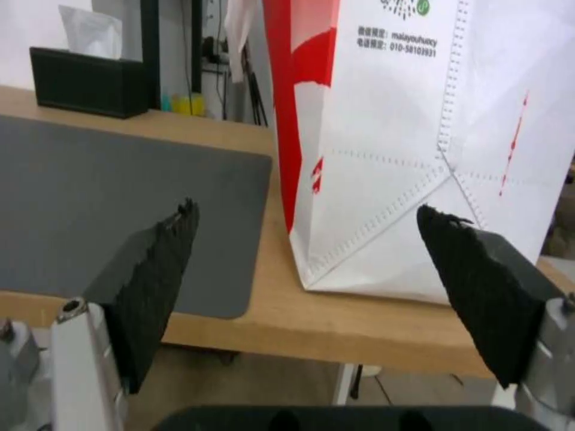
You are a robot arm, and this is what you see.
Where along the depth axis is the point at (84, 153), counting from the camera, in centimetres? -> 45.3 cm
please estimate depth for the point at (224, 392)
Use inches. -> 42.2 in
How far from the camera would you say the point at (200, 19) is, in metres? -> 1.411 m
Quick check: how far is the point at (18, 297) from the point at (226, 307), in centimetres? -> 15.2 cm
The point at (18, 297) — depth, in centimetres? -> 21.3 cm
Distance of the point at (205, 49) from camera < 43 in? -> No
